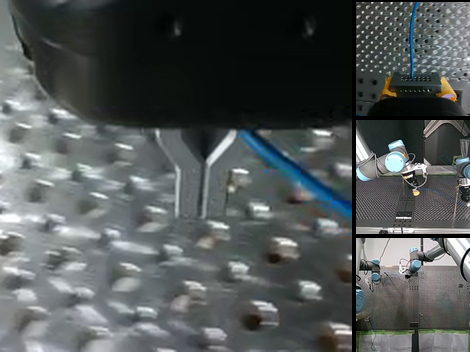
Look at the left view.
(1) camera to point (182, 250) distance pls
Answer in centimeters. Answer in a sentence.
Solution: The distance between the lens and point (182, 250) is 17.6 centimeters.
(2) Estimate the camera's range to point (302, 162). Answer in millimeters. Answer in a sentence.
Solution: Point (302, 162) sits 186 millimeters from the camera.
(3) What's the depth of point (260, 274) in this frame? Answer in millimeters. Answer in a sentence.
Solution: Relative to the camera, point (260, 274) sits at a depth of 169 millimeters.
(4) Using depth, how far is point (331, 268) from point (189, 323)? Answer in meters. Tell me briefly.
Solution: Straight-line distance, point (331, 268) to point (189, 323): 0.042 meters.
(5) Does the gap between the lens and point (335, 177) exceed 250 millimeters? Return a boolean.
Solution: false
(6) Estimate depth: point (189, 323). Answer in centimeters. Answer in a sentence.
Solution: Along the camera's viewing axis, point (189, 323) is 16.4 centimeters out.
